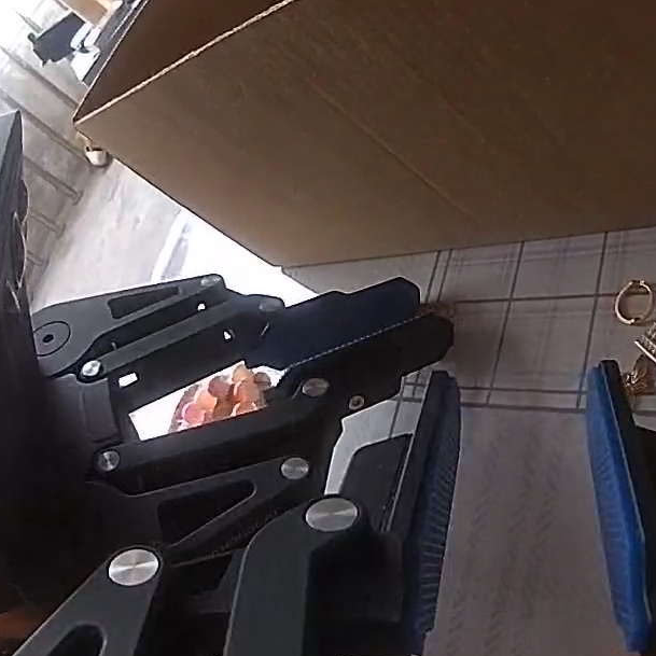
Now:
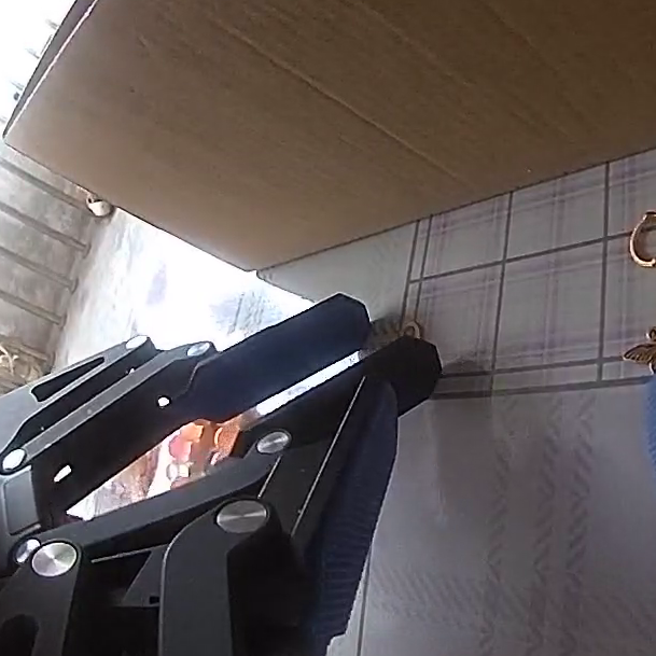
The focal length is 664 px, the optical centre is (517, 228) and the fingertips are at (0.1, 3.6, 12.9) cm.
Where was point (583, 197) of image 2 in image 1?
[582, 257]
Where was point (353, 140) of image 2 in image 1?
[409, 182]
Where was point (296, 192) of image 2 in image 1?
[344, 212]
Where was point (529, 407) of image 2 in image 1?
[516, 421]
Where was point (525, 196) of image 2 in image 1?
[533, 248]
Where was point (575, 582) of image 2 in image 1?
[538, 561]
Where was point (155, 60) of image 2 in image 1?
[248, 100]
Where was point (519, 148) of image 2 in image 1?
[537, 211]
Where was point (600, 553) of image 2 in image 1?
[559, 540]
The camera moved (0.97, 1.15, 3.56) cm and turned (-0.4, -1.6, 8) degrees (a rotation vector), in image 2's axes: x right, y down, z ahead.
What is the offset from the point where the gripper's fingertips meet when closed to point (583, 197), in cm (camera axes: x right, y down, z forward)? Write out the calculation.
In image 1: (582, 257)
Lens distortion: small
Corrected for the turn = (582, 257) rotated by (0.4, 1.6, -8) degrees = (604, 242)
Shift in y = 242 − 197 = 45 px
Pixels from centre = 242 − 228 = 14 px
Depth = (focal length × move down − pixels from centre × move ahead) ÷ shift = (664 × 1.15 − 14 × 3.56) ÷ 45 = (763.6 − 49.84) ÷ 45 = 713.76 ÷ 45 = 15.9 cm
Right of the camera = (x − centre x) × depth ÷ focal length = (583 − 517) × 15.9 ÷ 664 = 1.6 cm
Down from the camera = (y − centre y) × depth ÷ focal length = (197 − 228) × 15.9 ÷ 664 = -0.7 cm
Offset = (right, down, depth) − fingertips = (1.6, -0.7, 15.9) − (0.1, 3.6, 12.9) = (1.5, -4.3, 3.0) cm
Is that point where the fingertips would close? no
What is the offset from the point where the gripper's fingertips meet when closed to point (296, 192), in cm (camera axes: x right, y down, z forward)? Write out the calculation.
In image 1: (344, 212)
Lens distortion: small
Corrected for the turn = (344, 212) rotated by (0.4, 1.6, -8) degrees = (363, 230)
Shift in x = 363 − 296 = 67 px
Pixels from centre = 363 − 517 = -154 px
Depth = (focal length × move right − pixels from centre × move ahead) ÷ shift = (664 × 0.97 − (-154) × 3.56) ÷ 67 = (644.08 − (-548.24)) ÷ 67 = 1192.32 ÷ 67 = 17.8 cm
Right of the camera ≈ -6.2 cm
Down from the camera ≈ -1.0 cm
Offset = (right, down, depth) − fingertips = (-6.2, -1.0, 17.8) − (0.1, 3.6, 12.9) = (-6.3, -4.6, 4.9) cm
Is that point where the fingertips would close? no
